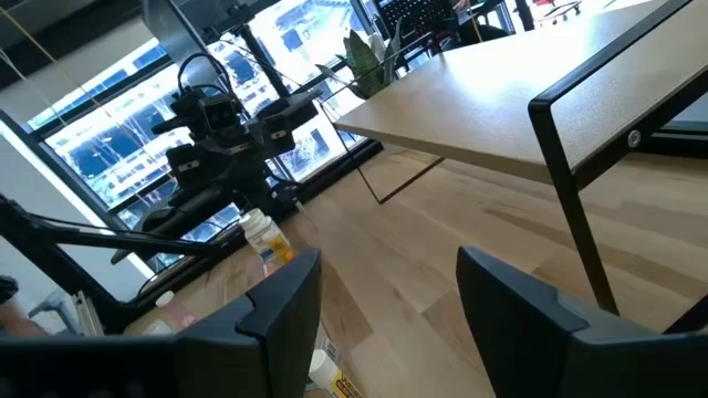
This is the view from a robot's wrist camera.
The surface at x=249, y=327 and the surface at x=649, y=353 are six centimetres apart.
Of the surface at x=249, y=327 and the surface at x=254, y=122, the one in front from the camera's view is the surface at x=249, y=327.
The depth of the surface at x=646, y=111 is sixteen centimetres.
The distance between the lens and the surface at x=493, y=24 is two hundred ninety-seven centimetres.
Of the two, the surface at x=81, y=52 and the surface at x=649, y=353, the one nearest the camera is the surface at x=649, y=353.
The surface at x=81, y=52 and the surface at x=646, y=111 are three hundred sixty-six centimetres apart.
